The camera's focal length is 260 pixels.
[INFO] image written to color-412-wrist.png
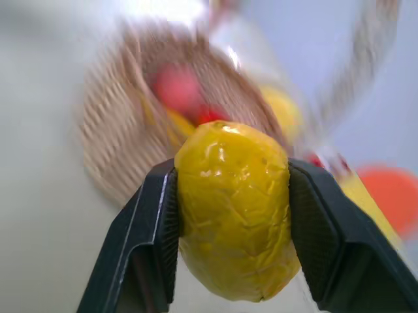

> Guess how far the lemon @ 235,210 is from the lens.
Roughly 0.07 m
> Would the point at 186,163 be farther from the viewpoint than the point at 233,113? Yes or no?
No
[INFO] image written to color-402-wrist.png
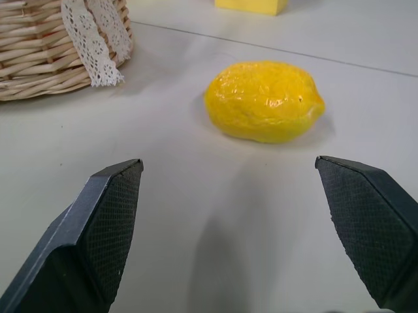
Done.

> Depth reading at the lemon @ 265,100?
Roughly 0.15 m
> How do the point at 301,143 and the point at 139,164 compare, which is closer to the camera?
The point at 139,164
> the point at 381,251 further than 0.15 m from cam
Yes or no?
No
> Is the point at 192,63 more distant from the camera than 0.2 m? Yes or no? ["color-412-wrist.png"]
Yes
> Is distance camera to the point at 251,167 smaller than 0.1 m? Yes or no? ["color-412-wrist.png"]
Yes
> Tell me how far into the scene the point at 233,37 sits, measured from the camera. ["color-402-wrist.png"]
Roughly 0.31 m
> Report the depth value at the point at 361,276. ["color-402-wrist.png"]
Roughly 0.07 m
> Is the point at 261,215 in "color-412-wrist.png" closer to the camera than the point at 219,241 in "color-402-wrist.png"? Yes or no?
Yes
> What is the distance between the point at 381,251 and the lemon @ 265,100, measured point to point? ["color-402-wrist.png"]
Roughly 0.11 m
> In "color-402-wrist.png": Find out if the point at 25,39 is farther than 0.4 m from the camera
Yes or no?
No
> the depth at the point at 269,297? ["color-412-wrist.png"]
Roughly 0.09 m
